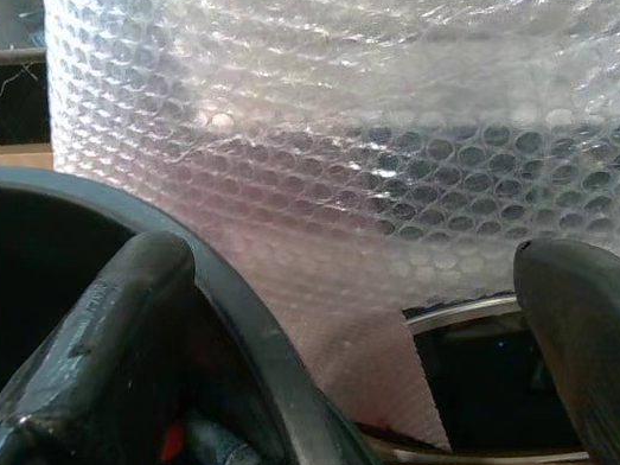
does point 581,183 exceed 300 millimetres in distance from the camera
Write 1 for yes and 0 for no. 0
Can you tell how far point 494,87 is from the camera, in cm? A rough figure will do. 12
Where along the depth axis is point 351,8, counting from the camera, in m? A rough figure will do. 0.12
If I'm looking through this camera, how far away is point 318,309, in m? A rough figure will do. 0.20
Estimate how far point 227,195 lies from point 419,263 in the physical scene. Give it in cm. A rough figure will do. 7
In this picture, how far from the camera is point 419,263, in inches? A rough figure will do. 7
